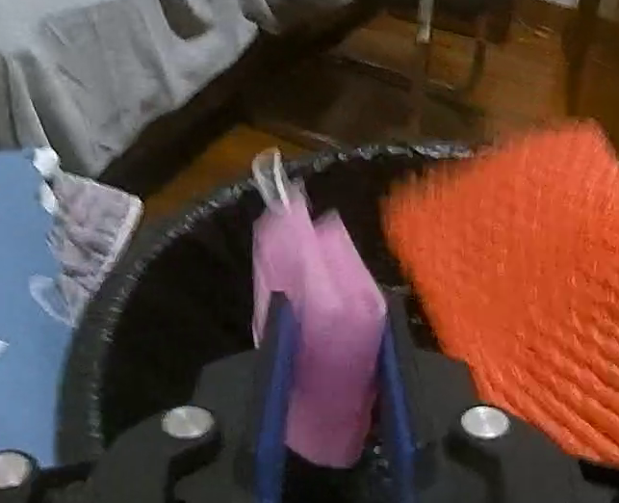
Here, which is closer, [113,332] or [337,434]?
[337,434]

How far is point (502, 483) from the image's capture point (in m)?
0.069

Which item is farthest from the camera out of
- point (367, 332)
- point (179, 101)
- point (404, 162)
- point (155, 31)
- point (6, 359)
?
point (179, 101)

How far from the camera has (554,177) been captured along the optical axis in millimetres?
208

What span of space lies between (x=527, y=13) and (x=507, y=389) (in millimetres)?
2525

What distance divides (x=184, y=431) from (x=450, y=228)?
0.517ft

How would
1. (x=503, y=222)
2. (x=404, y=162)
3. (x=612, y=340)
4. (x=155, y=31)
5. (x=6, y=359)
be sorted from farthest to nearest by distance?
1. (x=155, y=31)
2. (x=404, y=162)
3. (x=6, y=359)
4. (x=503, y=222)
5. (x=612, y=340)

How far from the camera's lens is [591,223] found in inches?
7.52

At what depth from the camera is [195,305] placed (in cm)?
29.4

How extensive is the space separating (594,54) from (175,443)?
161.2cm

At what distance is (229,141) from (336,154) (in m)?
1.049

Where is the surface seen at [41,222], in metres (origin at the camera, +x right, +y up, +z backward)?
(-0.160, 0.014, -0.330)

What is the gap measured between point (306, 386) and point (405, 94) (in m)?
1.605

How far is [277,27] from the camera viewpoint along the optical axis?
1.333 m

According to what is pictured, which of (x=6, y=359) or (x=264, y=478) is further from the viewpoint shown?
(x=6, y=359)

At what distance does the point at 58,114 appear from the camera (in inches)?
30.12

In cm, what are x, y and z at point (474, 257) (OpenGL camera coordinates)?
(5.9, -0.3, -20.7)

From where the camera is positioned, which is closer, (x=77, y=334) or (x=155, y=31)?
(x=77, y=334)

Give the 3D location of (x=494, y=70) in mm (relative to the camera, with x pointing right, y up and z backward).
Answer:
(636, 610, -1897)

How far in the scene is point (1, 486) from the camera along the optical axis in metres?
0.068

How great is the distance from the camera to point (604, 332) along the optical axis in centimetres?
17.1

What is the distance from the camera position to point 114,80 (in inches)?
35.20

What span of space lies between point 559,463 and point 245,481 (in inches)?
1.66
